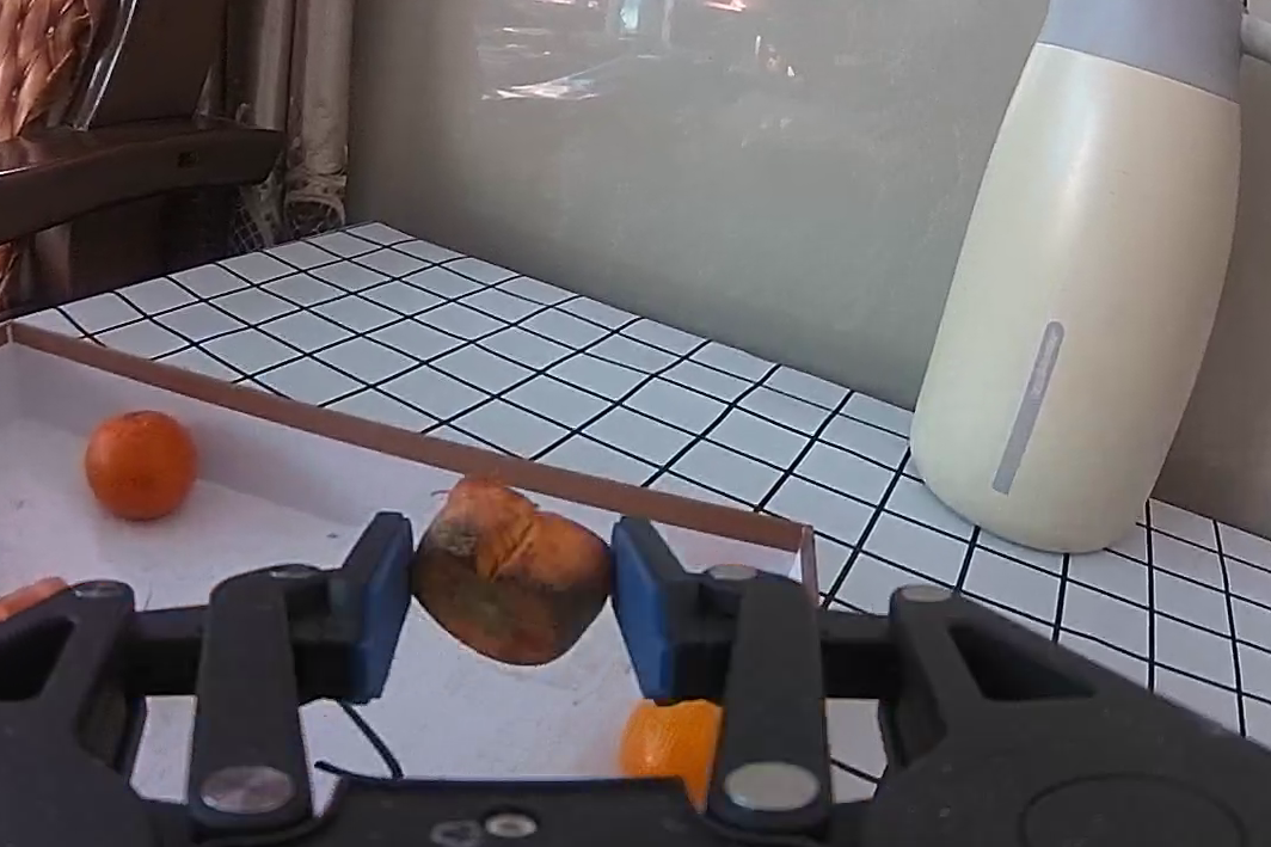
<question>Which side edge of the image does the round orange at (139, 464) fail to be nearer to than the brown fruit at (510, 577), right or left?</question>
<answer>right</answer>
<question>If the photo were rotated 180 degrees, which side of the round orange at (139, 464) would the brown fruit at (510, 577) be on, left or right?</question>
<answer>left</answer>
